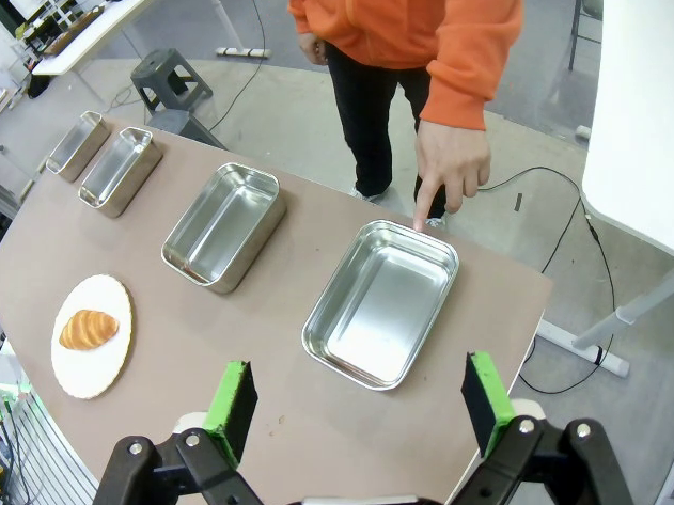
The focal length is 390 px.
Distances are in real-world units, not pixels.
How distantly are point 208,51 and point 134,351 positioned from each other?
2.634m

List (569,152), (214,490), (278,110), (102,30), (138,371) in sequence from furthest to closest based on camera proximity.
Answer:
(278,110) → (569,152) → (102,30) → (138,371) → (214,490)

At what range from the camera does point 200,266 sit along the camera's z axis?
0.568 meters

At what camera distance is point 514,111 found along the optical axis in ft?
5.382

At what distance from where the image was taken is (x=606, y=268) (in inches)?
48.37

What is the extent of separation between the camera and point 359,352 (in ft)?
1.491

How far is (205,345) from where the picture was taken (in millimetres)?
507

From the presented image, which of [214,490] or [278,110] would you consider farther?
[278,110]

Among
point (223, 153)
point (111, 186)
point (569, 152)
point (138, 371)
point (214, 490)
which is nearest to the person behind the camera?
point (214, 490)

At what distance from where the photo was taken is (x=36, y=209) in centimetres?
78.6

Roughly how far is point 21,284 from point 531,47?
2510 millimetres

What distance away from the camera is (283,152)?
6.172 feet

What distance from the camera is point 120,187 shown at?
0.633 meters

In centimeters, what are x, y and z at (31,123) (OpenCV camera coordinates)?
(-315.6, -135.6, 292.0)

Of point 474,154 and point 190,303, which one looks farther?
point 190,303

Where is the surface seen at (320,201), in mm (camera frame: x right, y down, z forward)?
(-24, -75, 563)

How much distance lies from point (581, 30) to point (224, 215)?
2.495 meters

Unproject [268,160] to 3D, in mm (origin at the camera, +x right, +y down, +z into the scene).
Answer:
(-344, -463, 1882)

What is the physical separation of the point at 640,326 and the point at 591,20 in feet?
6.684

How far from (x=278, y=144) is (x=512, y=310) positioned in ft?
5.536

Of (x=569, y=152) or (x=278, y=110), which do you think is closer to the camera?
(x=569, y=152)

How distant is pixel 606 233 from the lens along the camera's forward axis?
1.286m

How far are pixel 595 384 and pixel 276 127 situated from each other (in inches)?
74.29
